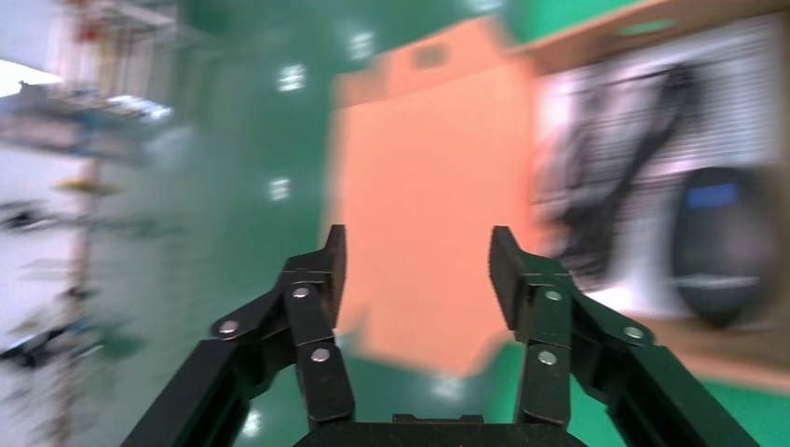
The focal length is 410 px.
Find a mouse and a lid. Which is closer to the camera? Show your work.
Mouse: pixel (722, 243), depth ≈ 27.0 cm
Lid: pixel (419, 213), depth ≈ 46.8 cm
Comparison: 27.0 < 46.8
Answer: mouse
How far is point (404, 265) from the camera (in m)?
0.475
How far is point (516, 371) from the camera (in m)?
0.369
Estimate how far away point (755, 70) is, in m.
0.266
